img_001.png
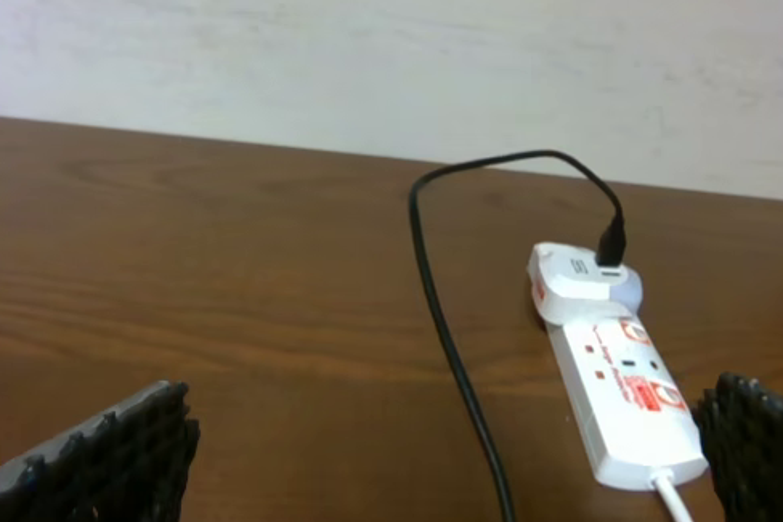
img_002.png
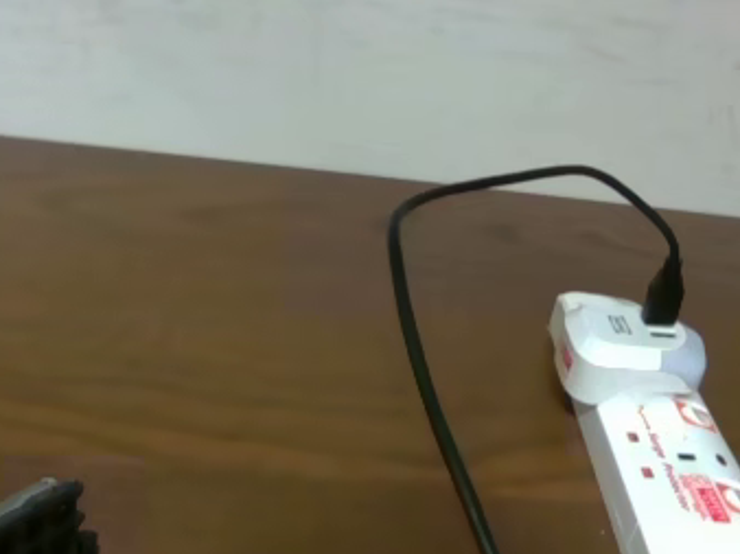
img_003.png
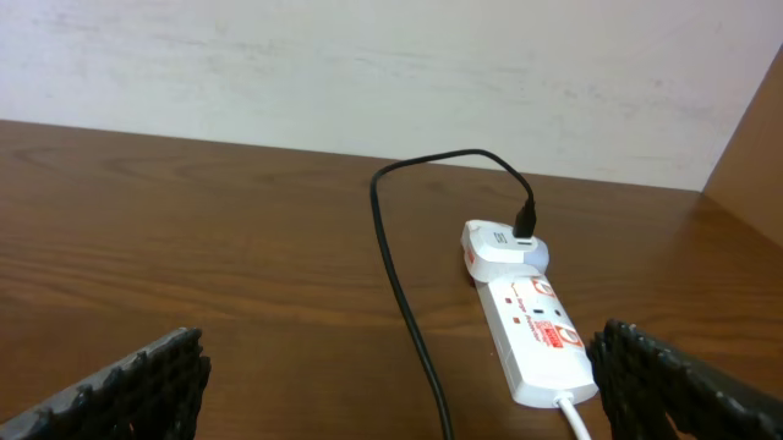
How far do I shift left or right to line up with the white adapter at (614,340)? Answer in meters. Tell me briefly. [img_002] About 0.097m right.
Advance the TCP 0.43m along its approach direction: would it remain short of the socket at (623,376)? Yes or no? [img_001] No
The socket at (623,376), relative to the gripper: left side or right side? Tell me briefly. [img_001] right
